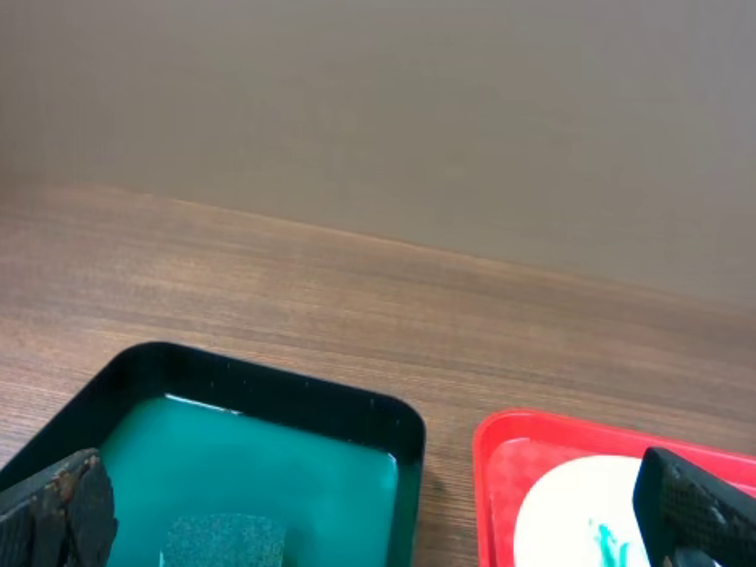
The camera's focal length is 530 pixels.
> Which word, left or right, makes 'the sponge is not to the ___ of the gripper' true from the camera's view?
Right
> Is a small leftward camera yaw a good way to centre the red tray located at (527, 438)?
No
> Sweeping sideways from the photo's centre, which direction gets you to the edge without ever passing the sponge, right or left?
Right
> Moving the red tray located at (527, 438) away from the photo's centre by pushing: which side is the pusher on, right or left?
Left
